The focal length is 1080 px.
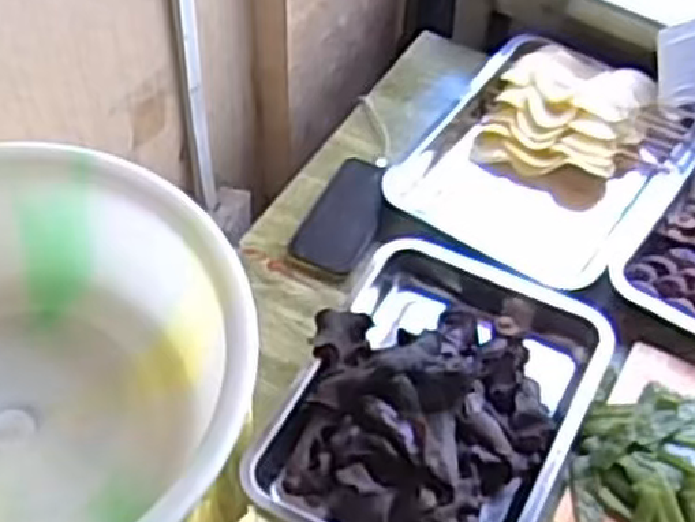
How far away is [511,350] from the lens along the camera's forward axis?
3.721 feet

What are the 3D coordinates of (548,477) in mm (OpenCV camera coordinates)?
(189, 205, 1019)

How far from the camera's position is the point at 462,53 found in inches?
57.98

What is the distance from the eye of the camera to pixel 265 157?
154.5 centimetres

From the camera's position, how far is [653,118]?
1.388 metres

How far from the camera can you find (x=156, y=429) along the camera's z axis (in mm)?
927

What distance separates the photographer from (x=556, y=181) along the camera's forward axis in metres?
1.286

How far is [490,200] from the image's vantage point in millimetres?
1444

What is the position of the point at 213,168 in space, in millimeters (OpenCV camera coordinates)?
(-183, -125, 1470)

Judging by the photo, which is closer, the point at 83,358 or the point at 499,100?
the point at 83,358

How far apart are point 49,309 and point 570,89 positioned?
0.638 meters

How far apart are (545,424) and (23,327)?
50.3cm

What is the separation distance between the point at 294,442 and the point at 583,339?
0.316m

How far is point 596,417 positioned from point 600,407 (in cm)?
1.1

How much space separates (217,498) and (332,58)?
2.389ft

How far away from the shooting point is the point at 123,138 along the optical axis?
1.261 metres

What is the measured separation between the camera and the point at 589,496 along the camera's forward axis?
1.017 meters

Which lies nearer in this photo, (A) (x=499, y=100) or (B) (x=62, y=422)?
(B) (x=62, y=422)

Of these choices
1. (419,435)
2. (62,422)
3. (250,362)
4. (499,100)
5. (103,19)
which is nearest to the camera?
(250,362)

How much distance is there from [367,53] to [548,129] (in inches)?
18.06

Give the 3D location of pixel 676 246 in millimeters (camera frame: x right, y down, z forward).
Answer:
(413, -17, 1372)

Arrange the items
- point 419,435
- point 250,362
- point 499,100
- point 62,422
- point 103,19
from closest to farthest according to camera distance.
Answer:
point 250,362, point 62,422, point 419,435, point 103,19, point 499,100
